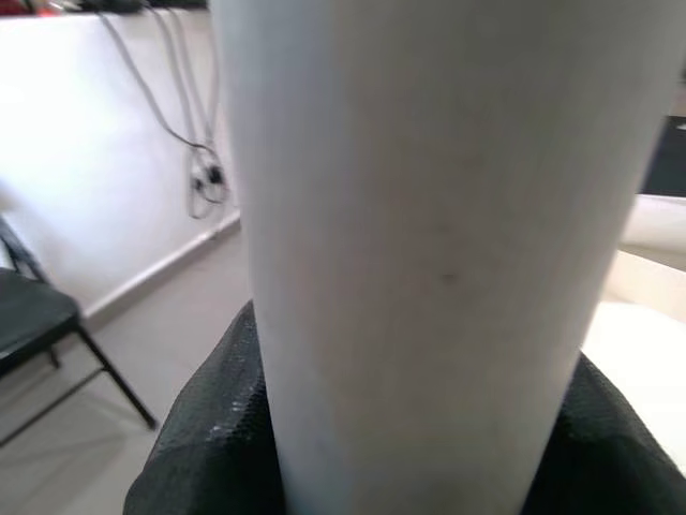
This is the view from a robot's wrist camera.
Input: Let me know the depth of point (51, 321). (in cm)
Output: Roughly 81.0 cm.
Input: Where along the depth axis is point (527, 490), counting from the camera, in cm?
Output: Roughly 6.3 cm.
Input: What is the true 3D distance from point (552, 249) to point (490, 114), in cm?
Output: Roughly 1.8 cm.
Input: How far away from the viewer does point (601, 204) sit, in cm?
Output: Roughly 5.2 cm.
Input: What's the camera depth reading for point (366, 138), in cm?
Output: Roughly 4.9 cm.
